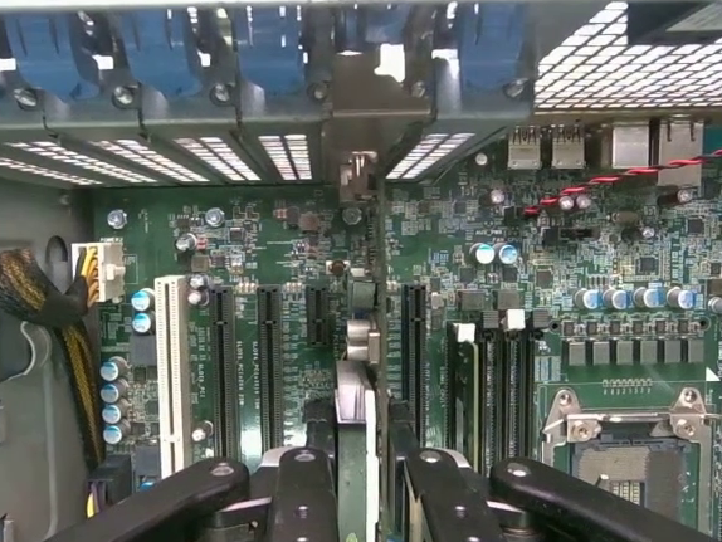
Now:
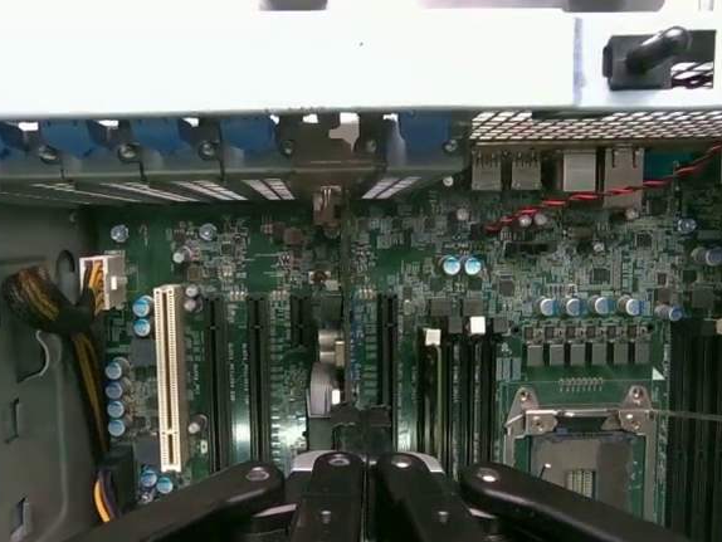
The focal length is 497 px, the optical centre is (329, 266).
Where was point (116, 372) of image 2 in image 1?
[112, 373]
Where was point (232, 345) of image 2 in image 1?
[241, 342]
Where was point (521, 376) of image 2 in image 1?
[561, 377]
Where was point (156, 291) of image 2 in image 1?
[157, 281]
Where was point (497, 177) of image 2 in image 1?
[536, 155]
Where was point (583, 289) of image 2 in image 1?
[628, 281]
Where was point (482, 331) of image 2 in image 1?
[521, 325]
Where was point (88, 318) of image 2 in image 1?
[80, 309]
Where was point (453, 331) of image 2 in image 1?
[488, 325]
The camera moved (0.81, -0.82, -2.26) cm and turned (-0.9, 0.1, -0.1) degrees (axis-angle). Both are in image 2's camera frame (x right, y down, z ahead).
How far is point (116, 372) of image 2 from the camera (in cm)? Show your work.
Match in image 1: (112, 373)
Lens distortion: small
With the camera's turn undone = (112, 373) rotated by (0.9, -0.1, 0.1) degrees = (111, 365)
Parallax in y = 365 - 372 = -7 px, too small to triangulate
Depth ~ 23.0 cm
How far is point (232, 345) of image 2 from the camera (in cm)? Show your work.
Match in image 1: (241, 342)
Lens distortion: small
With the camera's turn undone = (241, 342) rotated by (0.9, -0.1, 0.1) degrees = (240, 334)
Parallax in y = 334 - 345 = -11 px
Pixels from centre = 334 - 266 = 68 px
Depth = (focal length * move down - pixels from centre * move ahead) / parallax = (497 * (-0.82) - 68 * (-2.26)) / (-11) = (-407.54 - (-153.68)) / (-11) = -253.86 / (-11) = 23.1 cm
